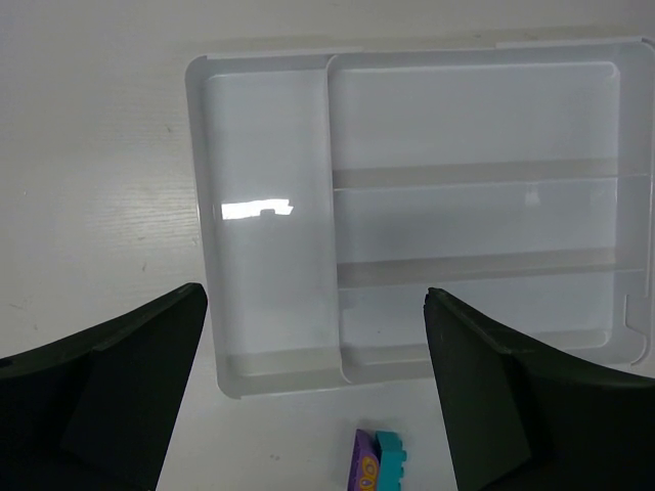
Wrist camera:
Weighing the tray at (268, 256) against the spot at (100, 420) for camera distance, the nearer is the spot at (100, 420).
The camera is separated from the spot at (177, 233) by 34.7 centimetres.
The depth at the spot at (533, 390) is 6.9 centimetres.
